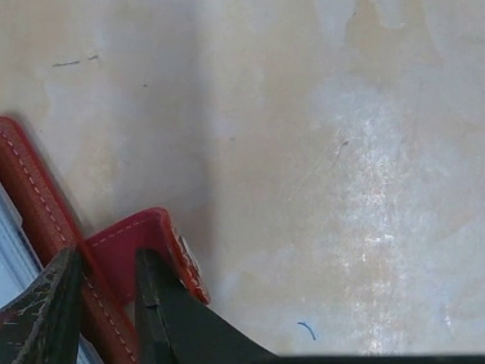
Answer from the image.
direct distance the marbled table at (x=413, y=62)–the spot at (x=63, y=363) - 10.8 cm
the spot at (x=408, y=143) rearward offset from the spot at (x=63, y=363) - 3.4 cm
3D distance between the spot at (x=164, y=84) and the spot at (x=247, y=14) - 2.7 cm
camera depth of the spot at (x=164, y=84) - 14.4 cm
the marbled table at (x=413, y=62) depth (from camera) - 14.5 cm
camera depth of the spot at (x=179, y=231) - 15.1 cm
